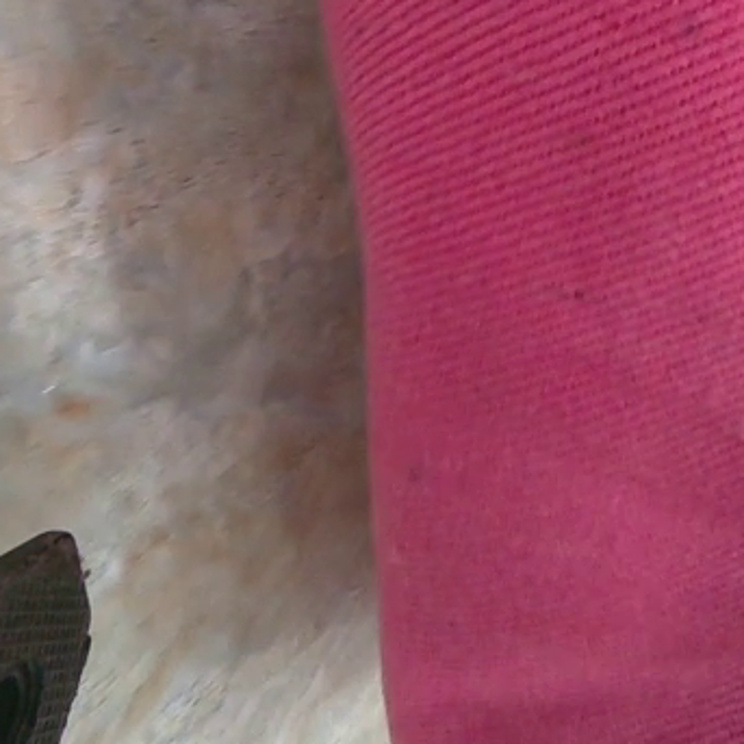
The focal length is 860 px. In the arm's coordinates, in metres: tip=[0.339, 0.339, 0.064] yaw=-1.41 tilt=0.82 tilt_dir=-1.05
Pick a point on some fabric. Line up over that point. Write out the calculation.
Fabric: at (671, 3)
Where the gripper would land: (235, 439)
Error right in the picture ≈ 0.013 m
Error up in the picture ≈ 0.062 m
Picture right, in the arm's axes = (cos(yaw), sin(yaw)) = (cos(-1.41), sin(-1.41)) = (0.160, -0.987)
Picture up, in the arm's axes = (-sin(yaw), cos(yaw)) = (0.987, 0.160)
Move = error right × picture right + error up × picture up = 0.013 × (0.160, -0.987) + 0.062 × (0.987, 0.160) = (0.063, -0.003) m
Goal = tip + move = (0.339, 0.339) + (0.063, -0.003) = (0.402, 0.336) m
Distance to move = √(0.063² + (-0.003)²) = 0.063 m
Lined up to begin with (within 0.02 m)? 0.063 ≥ 0.02, so no
